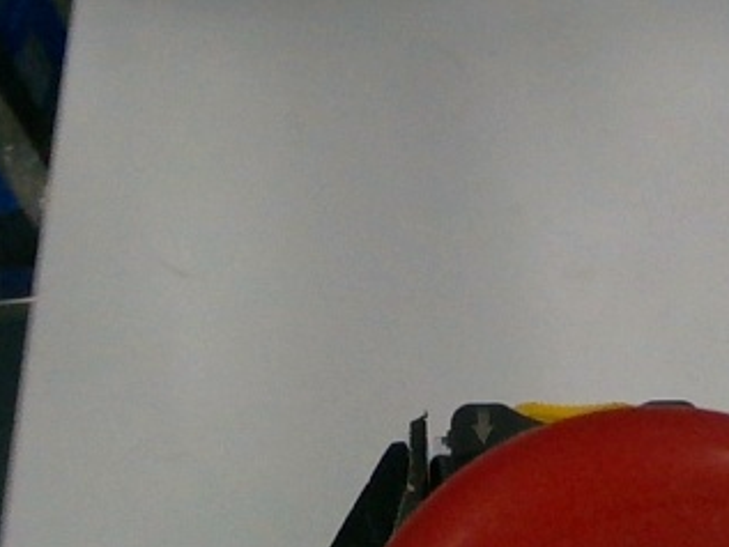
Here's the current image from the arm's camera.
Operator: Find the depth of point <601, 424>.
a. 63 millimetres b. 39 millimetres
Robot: a
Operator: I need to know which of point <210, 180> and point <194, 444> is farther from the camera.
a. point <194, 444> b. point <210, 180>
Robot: b
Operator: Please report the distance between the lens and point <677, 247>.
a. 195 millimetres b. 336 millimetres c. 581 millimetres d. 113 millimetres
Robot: b
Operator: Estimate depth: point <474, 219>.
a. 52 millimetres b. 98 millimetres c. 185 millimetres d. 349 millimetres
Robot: d
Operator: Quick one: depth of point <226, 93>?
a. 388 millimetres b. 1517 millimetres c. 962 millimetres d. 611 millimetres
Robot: a
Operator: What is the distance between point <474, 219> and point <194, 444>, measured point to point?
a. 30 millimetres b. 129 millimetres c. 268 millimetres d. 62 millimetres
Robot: b
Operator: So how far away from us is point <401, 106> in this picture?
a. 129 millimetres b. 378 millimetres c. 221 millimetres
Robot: b
